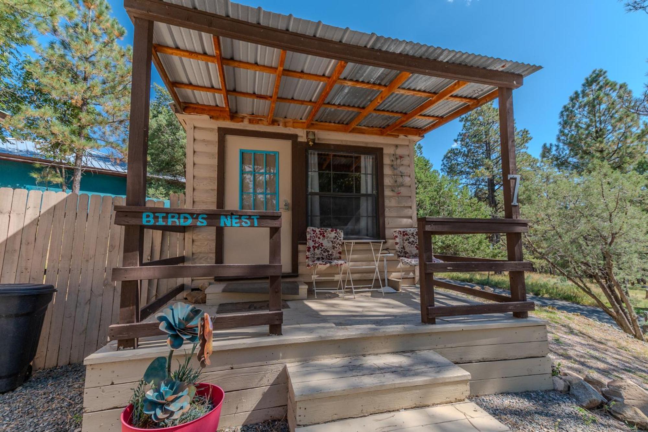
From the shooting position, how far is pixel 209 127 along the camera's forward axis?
147 inches

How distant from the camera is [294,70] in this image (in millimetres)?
2842

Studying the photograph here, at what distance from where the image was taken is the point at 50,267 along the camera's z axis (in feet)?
8.73

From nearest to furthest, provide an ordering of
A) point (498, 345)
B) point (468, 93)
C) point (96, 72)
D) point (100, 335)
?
point (498, 345) < point (100, 335) < point (468, 93) < point (96, 72)

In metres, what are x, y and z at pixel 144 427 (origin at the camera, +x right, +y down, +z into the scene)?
(-0.82, 0.96, 1.25)

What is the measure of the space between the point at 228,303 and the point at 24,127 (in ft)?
27.6

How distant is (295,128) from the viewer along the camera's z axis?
4043mm

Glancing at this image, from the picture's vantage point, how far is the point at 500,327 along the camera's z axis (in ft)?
7.50

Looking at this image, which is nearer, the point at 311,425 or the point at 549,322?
the point at 311,425

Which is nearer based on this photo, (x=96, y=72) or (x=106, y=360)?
(x=106, y=360)

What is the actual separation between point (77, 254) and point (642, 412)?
16.3 ft

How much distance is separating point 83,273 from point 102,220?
54 centimetres

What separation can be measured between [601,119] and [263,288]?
653 inches

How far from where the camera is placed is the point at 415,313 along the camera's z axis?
264 cm

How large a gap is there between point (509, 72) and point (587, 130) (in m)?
14.3

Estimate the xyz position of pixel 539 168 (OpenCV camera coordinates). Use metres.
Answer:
(10.42, -2.29, 13.30)

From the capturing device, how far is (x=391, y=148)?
4430 millimetres

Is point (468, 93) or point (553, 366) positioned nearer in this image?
point (553, 366)

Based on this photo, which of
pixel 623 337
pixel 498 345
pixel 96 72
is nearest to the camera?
pixel 498 345

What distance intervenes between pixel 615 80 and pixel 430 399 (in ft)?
54.9

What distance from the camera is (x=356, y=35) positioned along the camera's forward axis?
2.28 metres

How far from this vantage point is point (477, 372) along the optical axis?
2.21 metres

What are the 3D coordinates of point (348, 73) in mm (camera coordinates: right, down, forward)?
(255, -1492, 2871)
